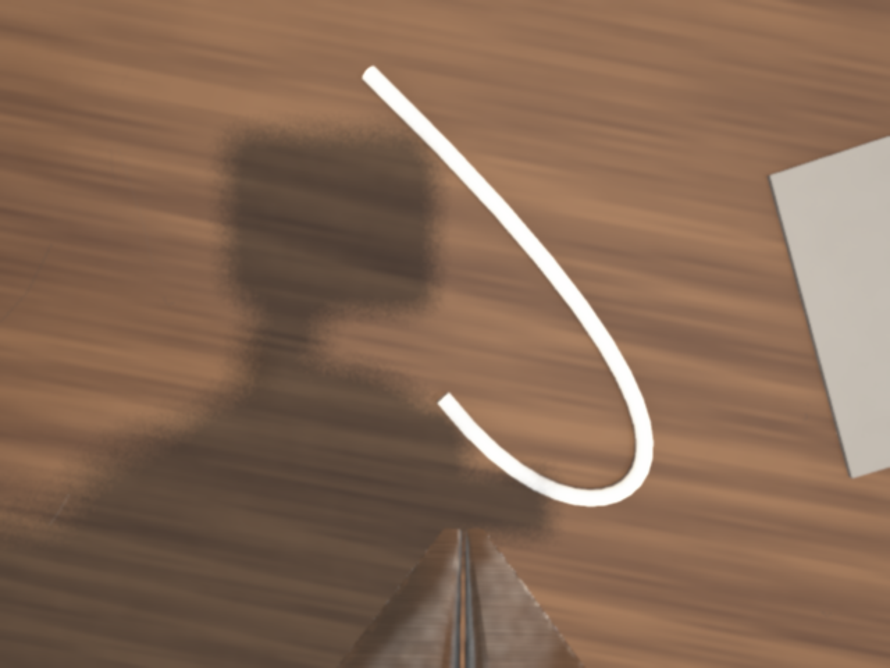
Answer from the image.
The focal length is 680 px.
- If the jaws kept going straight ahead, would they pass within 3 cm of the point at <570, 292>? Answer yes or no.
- no
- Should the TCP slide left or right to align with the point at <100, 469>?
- left
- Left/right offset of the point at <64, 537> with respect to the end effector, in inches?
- left 5 in
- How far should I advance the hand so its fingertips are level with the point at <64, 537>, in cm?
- 11 cm
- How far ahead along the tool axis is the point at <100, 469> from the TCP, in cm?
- 11 cm
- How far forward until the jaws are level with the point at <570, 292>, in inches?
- 4 in
